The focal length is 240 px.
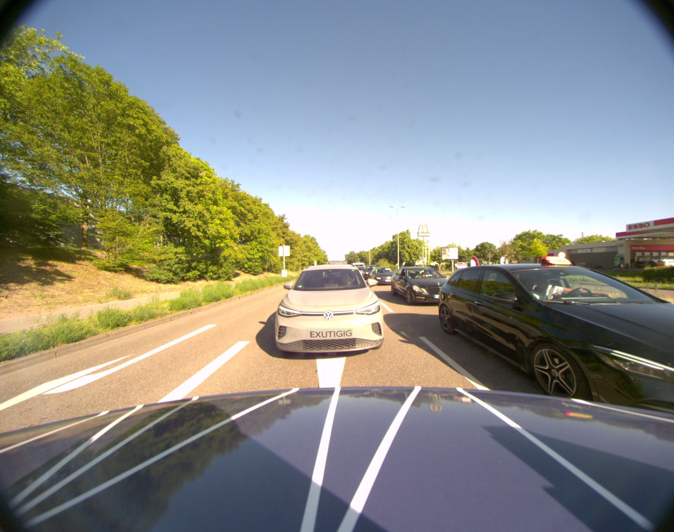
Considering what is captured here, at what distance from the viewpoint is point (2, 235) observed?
35.0 feet

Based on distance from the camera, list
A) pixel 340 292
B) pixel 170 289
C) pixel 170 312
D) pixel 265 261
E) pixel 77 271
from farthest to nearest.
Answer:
pixel 265 261, pixel 170 289, pixel 77 271, pixel 170 312, pixel 340 292

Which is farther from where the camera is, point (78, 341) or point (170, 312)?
point (170, 312)

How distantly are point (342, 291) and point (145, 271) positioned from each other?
14.2 meters

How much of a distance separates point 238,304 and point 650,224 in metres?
43.0

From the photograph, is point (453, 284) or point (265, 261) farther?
point (265, 261)

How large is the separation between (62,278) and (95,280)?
1.17 meters

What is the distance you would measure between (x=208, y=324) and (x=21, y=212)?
32.3 ft

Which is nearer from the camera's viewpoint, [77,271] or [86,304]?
[86,304]

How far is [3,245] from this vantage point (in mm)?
10841

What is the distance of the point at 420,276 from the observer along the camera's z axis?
12.1m

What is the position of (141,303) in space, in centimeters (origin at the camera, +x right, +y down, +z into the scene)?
(-874, 153, 1049)

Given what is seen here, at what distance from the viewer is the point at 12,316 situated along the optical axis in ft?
23.6

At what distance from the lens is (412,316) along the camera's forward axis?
25.4ft

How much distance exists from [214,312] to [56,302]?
556 centimetres

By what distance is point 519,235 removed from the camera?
65271 millimetres

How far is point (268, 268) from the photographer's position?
38033 mm

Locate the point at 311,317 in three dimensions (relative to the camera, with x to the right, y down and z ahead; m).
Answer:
(-0.43, 0.77, 3.73)

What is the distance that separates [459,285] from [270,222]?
1211 inches

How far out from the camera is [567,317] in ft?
9.06

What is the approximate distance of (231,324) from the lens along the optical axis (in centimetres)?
751

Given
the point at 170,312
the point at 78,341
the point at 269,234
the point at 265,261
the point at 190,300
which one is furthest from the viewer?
the point at 265,261

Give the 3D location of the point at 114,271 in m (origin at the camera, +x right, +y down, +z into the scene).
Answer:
(-12.30, 0.17, 13.01)
